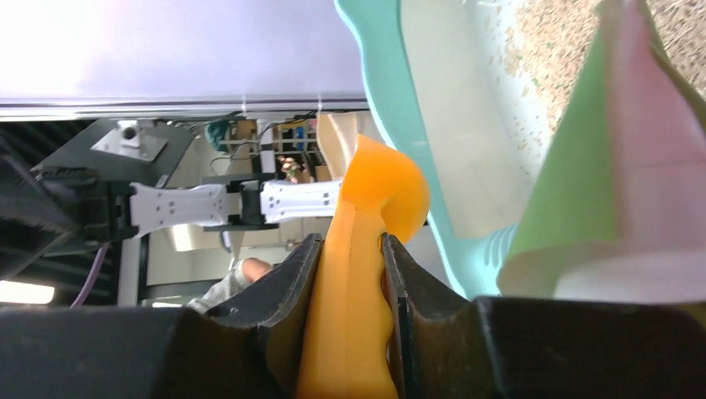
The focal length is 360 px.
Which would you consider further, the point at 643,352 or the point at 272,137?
the point at 272,137

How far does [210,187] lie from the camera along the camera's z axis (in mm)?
530

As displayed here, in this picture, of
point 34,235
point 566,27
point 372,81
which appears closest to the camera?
point 34,235

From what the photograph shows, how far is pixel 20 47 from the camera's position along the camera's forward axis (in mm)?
589

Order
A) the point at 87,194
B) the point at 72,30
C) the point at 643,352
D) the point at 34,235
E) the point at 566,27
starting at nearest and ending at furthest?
1. the point at 643,352
2. the point at 34,235
3. the point at 566,27
4. the point at 87,194
5. the point at 72,30

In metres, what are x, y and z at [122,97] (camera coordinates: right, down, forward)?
(-0.473, -0.209, 0.739)

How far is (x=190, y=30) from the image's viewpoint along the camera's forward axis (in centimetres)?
57.0

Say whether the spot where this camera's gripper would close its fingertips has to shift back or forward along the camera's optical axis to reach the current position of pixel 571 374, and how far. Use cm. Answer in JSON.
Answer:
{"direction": "back", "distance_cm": 11.6}

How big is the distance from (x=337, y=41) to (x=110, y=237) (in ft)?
1.521

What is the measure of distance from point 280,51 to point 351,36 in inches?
5.17

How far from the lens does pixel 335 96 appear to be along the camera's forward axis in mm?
790

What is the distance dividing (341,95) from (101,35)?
44.5cm

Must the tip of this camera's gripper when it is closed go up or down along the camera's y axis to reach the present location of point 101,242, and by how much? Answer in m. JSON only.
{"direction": "down", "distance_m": 0.028}

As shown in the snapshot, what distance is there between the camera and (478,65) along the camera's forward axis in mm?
458

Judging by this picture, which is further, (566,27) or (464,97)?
(464,97)

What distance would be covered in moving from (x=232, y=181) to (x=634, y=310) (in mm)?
576

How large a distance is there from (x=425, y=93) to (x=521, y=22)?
0.123m

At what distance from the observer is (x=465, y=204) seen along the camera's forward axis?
37.2cm

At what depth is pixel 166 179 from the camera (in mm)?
746

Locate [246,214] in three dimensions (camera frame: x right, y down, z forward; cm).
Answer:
(-16.2, 2.8, 56.5)

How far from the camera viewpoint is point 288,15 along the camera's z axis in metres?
0.554

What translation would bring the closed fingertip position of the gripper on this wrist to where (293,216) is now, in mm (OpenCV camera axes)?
(-74, 9, 361)

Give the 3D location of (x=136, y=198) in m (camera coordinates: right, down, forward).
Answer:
(-0.242, 0.001, 0.403)

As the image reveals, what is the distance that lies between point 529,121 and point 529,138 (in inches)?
0.70

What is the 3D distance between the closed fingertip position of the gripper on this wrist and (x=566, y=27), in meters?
0.313

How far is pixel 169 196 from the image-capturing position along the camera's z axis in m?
0.453

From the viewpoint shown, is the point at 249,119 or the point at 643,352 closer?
the point at 643,352
